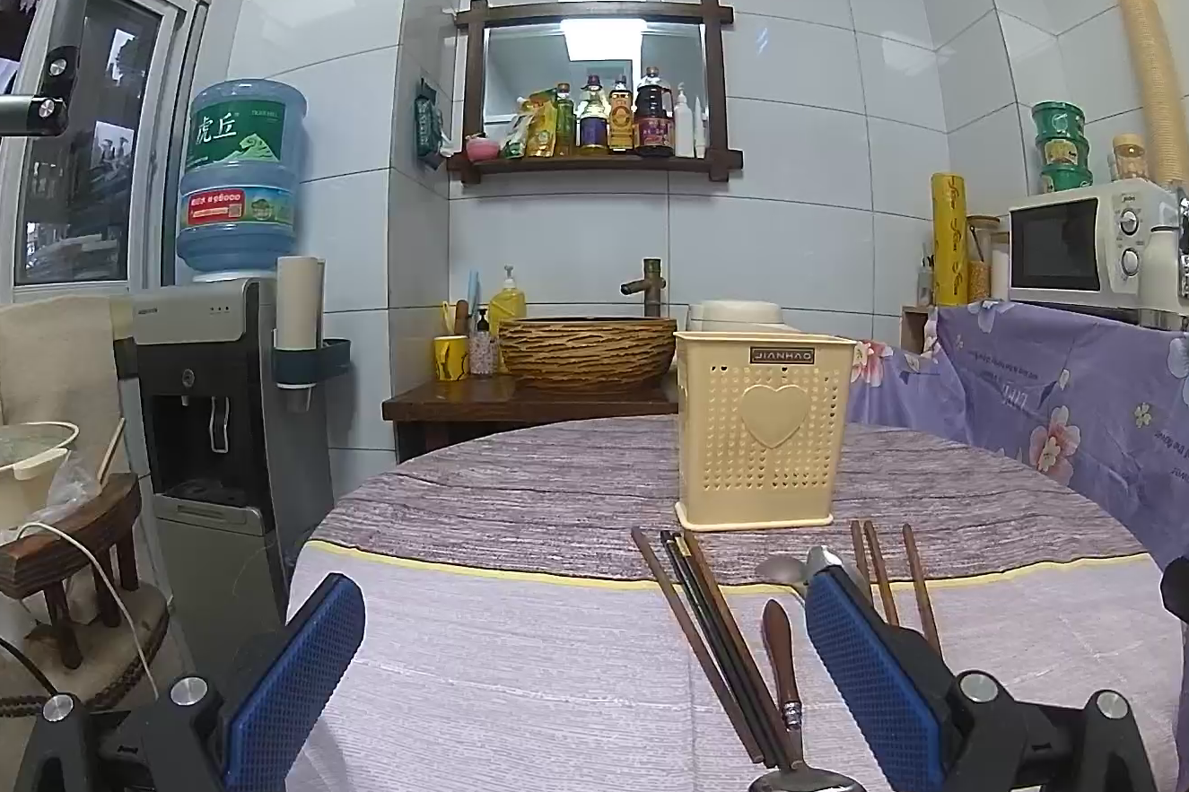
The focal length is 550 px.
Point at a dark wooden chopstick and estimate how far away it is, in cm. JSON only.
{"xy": [670, 594], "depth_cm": 33.4}
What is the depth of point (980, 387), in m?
0.997
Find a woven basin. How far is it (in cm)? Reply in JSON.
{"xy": [550, 352], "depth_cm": 104.9}
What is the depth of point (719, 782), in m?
0.180
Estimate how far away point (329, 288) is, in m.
1.067
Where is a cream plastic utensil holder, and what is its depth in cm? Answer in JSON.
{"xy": [760, 400], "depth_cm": 40.7}
